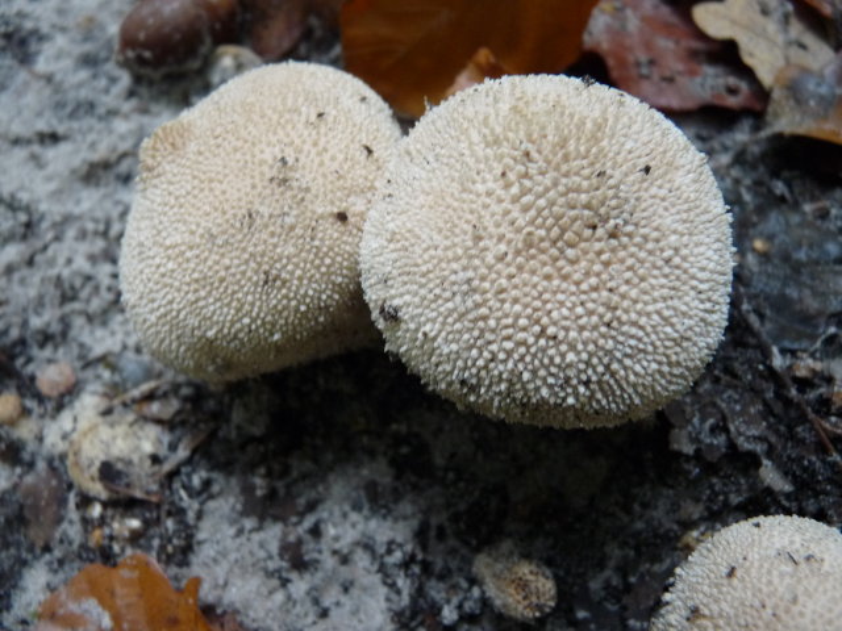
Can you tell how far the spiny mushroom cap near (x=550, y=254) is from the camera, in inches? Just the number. 5.1
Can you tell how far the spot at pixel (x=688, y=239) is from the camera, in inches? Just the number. 5.2
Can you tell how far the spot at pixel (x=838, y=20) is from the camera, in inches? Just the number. 6.7
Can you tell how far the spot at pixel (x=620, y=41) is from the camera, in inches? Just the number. 6.6
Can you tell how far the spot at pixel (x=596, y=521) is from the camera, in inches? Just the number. 6.2
